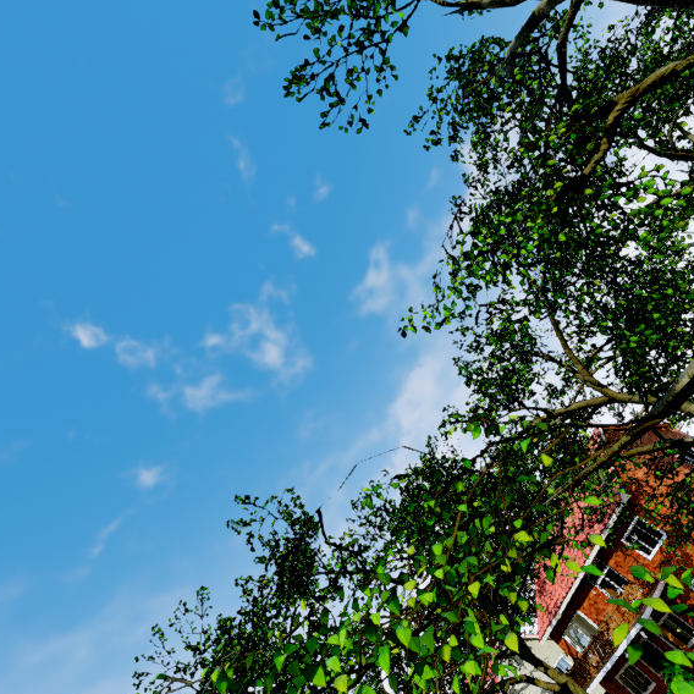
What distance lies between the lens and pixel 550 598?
2572 centimetres

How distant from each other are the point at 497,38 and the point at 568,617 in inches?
1213

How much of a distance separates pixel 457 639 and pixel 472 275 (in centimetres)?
525

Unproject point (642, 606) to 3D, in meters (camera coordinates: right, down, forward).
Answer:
(14.05, 12.33, 18.42)

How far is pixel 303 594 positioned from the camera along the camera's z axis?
42.8ft

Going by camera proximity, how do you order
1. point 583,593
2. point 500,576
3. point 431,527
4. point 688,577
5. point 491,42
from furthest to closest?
point 583,593 → point 491,42 → point 500,576 → point 431,527 → point 688,577

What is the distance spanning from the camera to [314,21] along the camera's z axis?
4661 millimetres

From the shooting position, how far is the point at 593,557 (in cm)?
2175

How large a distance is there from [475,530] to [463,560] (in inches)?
12.4

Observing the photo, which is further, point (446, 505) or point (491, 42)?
point (491, 42)

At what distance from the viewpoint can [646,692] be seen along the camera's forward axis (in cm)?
2179

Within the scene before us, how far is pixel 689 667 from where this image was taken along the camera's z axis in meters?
17.9

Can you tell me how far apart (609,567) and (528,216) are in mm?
24534

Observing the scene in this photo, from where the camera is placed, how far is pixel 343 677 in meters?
2.05

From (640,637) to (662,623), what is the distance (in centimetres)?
173

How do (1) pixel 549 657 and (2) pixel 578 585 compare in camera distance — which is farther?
(1) pixel 549 657

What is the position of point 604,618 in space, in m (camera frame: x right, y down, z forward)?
(15.10, 15.91, 22.76)

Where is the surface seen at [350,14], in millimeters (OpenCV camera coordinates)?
(59, -4932, 5717)

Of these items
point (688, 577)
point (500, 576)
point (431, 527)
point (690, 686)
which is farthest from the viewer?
point (500, 576)

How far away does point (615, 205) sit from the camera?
624cm

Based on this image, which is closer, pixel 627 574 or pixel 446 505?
pixel 446 505

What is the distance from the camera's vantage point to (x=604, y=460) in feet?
10.7

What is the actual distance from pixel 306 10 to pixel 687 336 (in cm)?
1581
